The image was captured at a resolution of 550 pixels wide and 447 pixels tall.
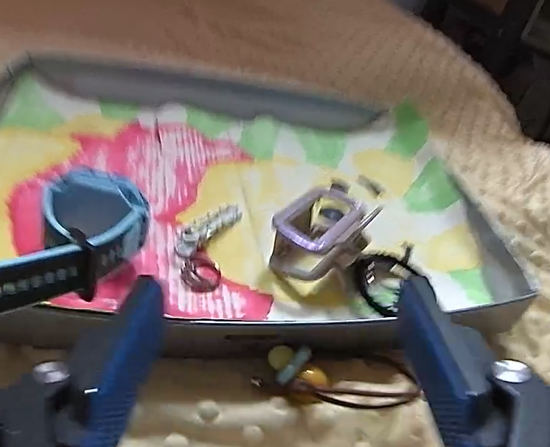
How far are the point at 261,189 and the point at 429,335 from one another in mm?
225

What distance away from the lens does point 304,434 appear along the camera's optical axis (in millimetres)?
173

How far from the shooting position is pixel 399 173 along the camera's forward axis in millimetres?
367

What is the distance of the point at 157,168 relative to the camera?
294mm

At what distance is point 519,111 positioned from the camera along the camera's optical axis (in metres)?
0.953

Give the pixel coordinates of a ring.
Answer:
[186, 279]

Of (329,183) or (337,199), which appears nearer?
(337,199)

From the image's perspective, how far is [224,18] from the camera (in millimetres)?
684

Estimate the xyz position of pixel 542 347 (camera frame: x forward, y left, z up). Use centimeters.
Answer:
(26.0, -18.2, -9.1)

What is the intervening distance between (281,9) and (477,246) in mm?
553

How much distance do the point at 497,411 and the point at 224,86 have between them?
349 millimetres

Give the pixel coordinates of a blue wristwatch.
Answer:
(85, 231)

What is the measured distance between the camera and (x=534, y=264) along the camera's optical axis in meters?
0.316

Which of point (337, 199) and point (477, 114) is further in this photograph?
point (477, 114)

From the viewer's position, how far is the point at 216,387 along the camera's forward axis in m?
0.181

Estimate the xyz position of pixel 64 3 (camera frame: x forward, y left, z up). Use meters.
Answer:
(0.586, 0.337, 0.336)

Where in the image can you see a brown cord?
[310,380]

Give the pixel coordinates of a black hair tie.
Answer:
(383,279)

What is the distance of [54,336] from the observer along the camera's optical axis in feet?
0.544

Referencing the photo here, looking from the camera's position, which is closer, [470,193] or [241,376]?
[241,376]

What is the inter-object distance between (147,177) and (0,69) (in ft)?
0.636
